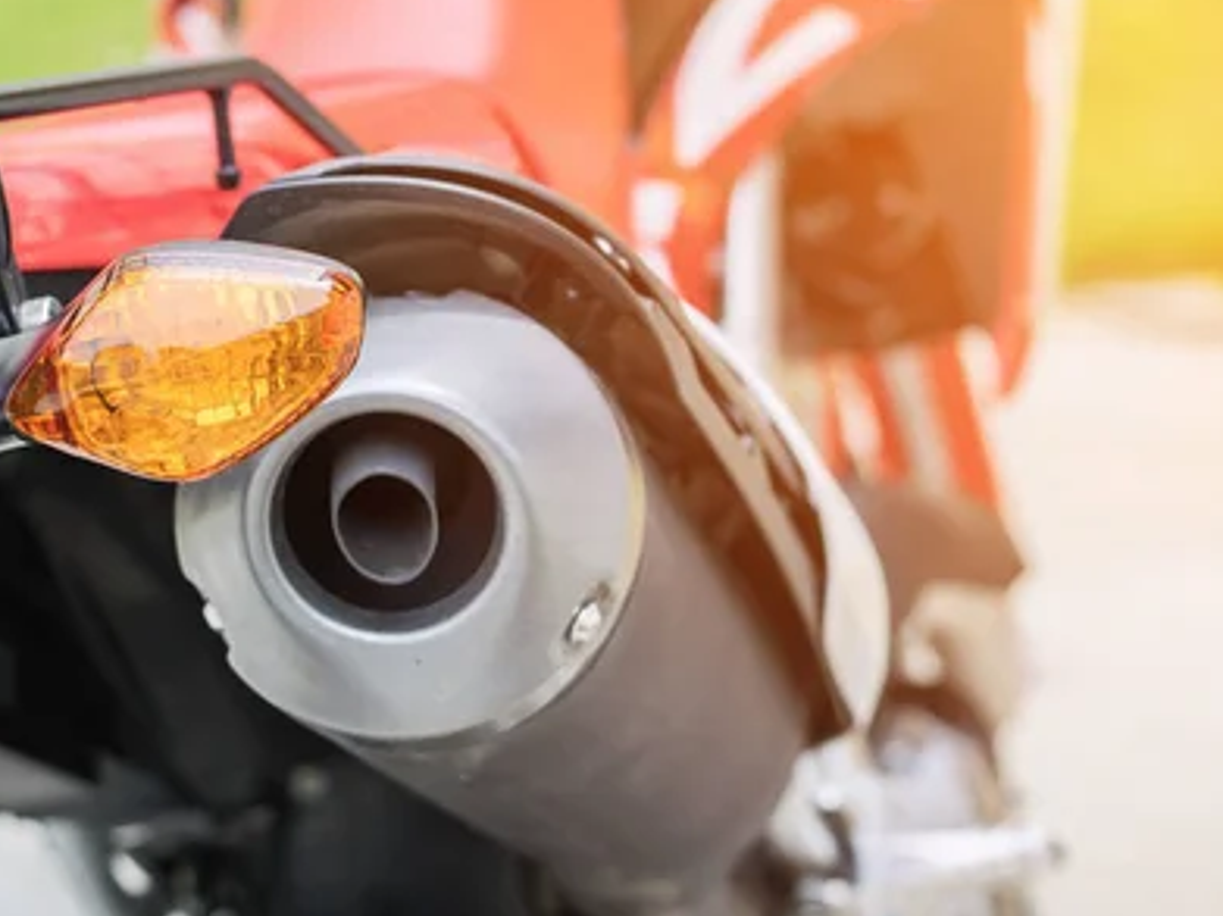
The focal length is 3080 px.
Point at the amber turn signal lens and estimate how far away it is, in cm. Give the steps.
Pixel: (192, 357)
Opposite edges: (7, 417), (364, 298)
Size in the image = √((364 - 7)² + (417 - 298)²) = 376 px
Physical size ≈ 9.0 cm
Distance = focal length × physical size / size in the image = 3080 × 9.0 / 376 = 73.7 cm
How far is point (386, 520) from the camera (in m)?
0.820
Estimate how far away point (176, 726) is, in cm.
101.5
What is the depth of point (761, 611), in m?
0.938
